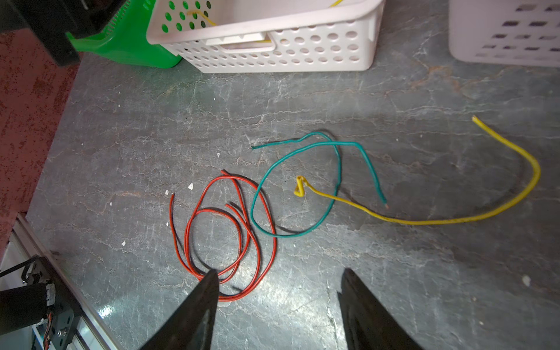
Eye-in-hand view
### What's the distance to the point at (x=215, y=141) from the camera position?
Somewhere near 27.1 cm.

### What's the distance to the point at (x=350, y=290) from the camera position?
Somewhere near 8.4 cm.

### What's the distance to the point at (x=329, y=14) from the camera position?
Somewhere near 13.5 cm.

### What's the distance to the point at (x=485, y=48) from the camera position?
Somewhere near 13.7 cm.

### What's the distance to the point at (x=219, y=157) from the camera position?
Somewhere near 26.3 cm.

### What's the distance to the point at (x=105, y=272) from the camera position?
Somewhere near 32.4 cm.

